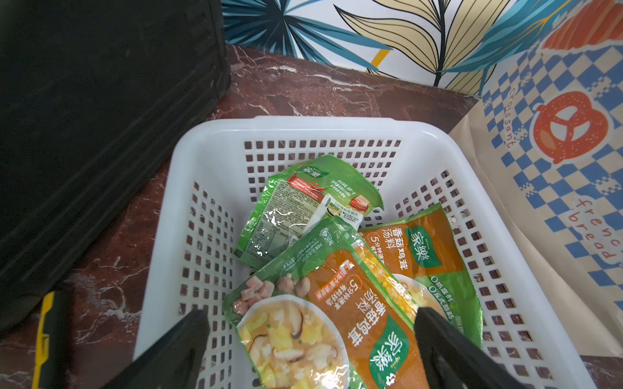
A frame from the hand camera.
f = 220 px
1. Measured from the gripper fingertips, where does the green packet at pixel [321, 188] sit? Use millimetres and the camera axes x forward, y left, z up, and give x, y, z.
(155, -12, 56)
